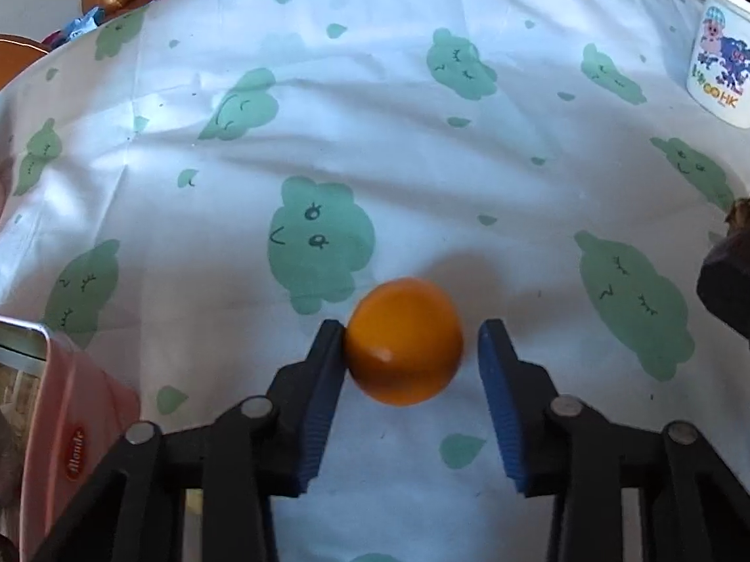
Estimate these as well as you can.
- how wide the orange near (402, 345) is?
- 0.033 m or so.
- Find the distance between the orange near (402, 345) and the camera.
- Approximately 0.100 m.
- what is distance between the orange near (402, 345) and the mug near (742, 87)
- Around 0.313 m.
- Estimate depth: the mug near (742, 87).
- About 0.215 m from the camera.
